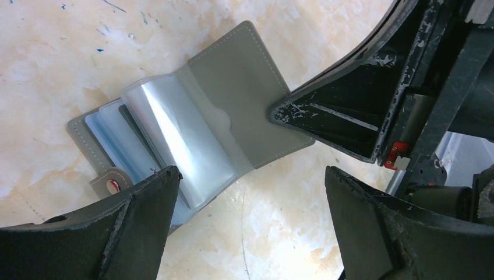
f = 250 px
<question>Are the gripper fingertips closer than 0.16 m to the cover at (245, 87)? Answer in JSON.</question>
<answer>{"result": true}</answer>
